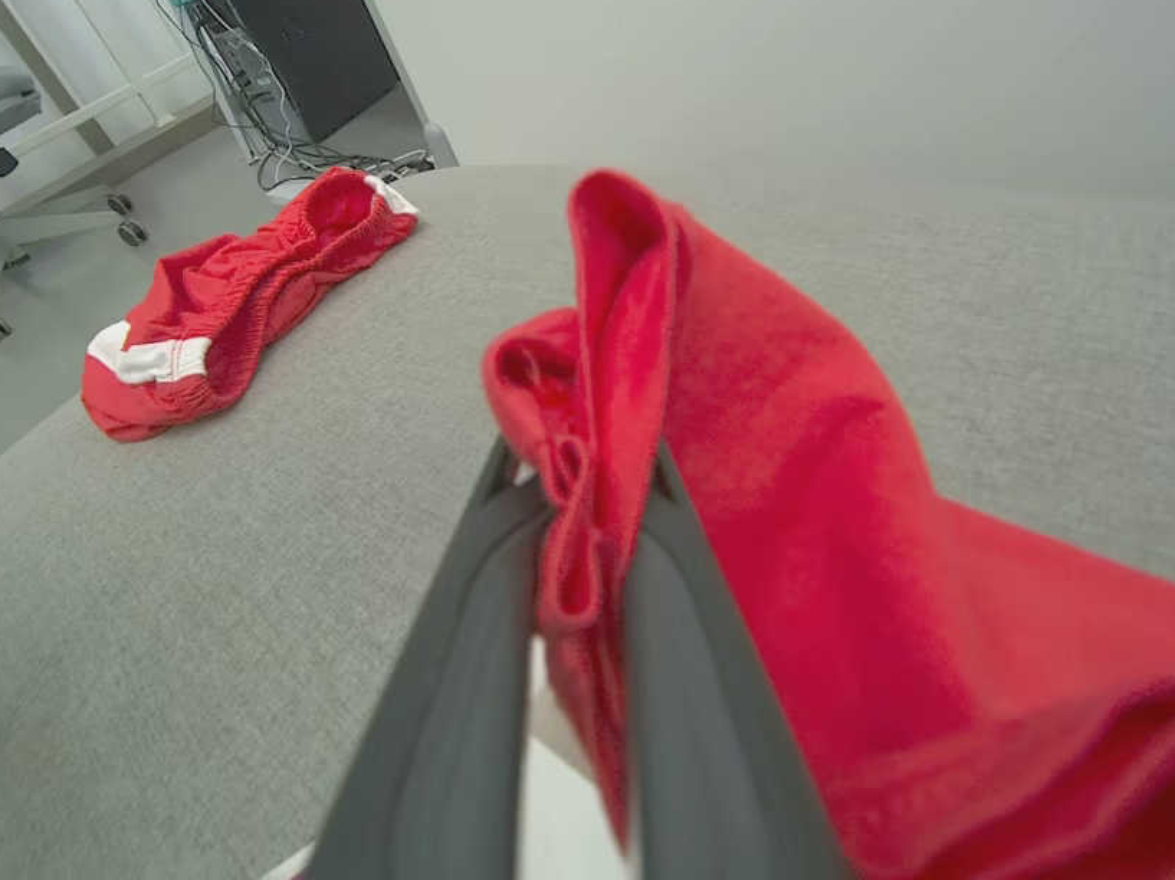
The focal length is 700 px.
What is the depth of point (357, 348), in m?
0.35
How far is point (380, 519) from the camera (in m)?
0.25
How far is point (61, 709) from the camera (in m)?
0.24
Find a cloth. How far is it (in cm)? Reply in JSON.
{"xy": [236, 288], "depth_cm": 37.6}
